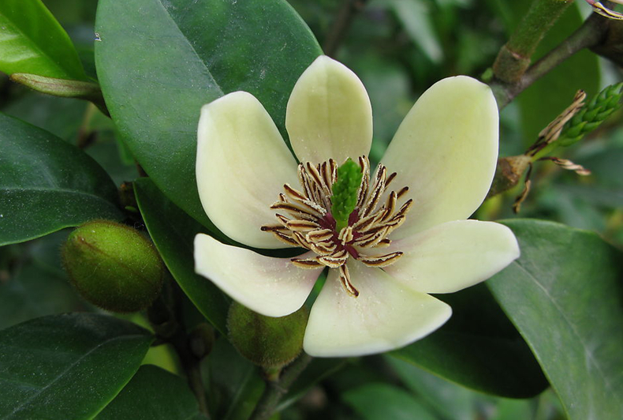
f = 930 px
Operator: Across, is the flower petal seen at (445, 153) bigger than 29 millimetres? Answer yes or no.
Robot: No
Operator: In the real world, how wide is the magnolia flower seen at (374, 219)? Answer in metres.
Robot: Probably around 0.043 metres.
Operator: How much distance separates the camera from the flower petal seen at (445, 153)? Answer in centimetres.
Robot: That's 12.8 centimetres.
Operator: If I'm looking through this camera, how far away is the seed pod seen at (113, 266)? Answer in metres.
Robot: Close to 0.119 metres.
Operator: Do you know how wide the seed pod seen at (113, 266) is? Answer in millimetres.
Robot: roughly 14 millimetres
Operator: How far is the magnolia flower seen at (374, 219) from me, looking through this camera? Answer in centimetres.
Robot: 13.2 centimetres, roughly.
